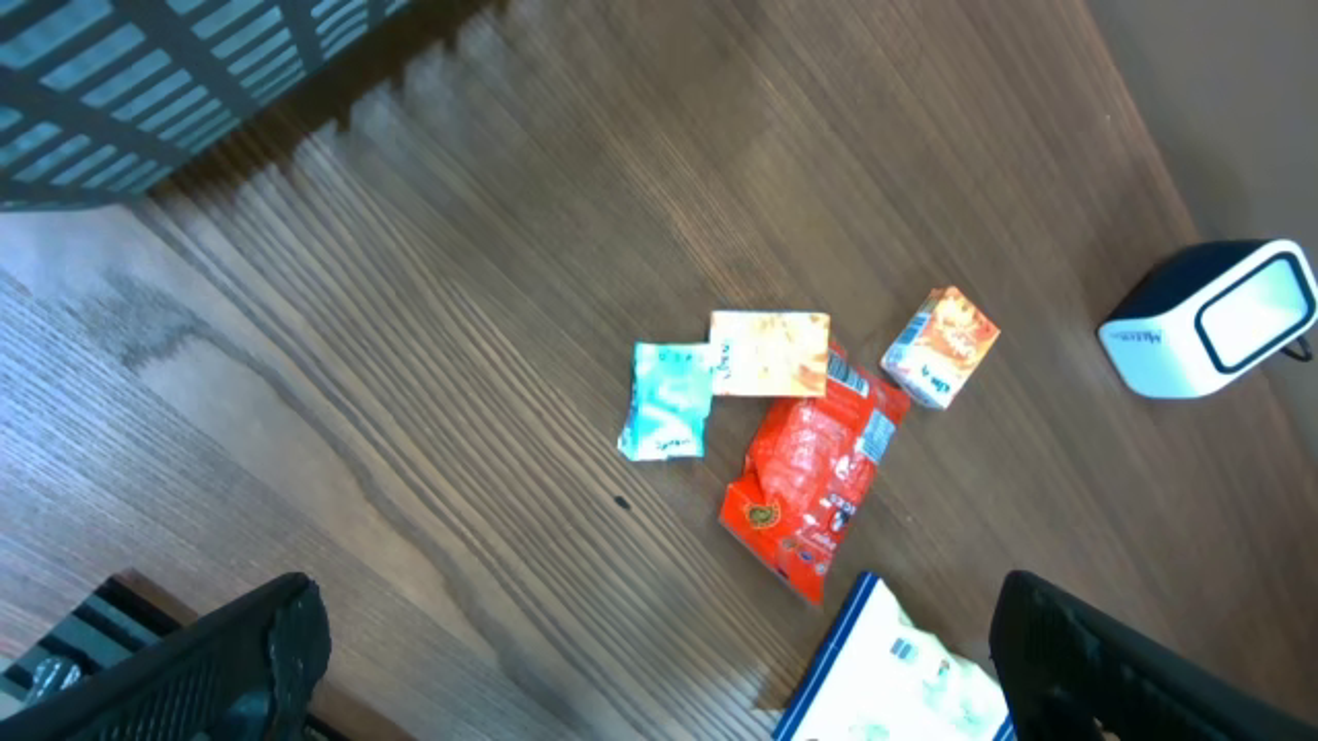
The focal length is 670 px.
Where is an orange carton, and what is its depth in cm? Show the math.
Location: (935, 353)
Edges: (908, 389), (973, 304)
Size in pixels = sqrt((973 - 908)^2 + (389 - 304)^2) = 107 px
Actual size ≈ 7.6 cm
Depth = focal length * actual size / size in pixels = 670 * 7.6 / 107 = 47.6 cm
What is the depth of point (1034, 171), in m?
0.514
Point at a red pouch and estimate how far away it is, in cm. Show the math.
Location: (793, 497)
Edges: (765, 563), (854, 368)
Size in pixels = sqrt((854 - 765)^2 + (563 - 368)^2) = 214 px
Actual size ≈ 14.1 cm
Depth = focal length * actual size / size in pixels = 670 * 14.1 / 214 = 44.1 cm
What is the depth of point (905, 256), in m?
0.483
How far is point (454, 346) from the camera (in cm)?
38.7
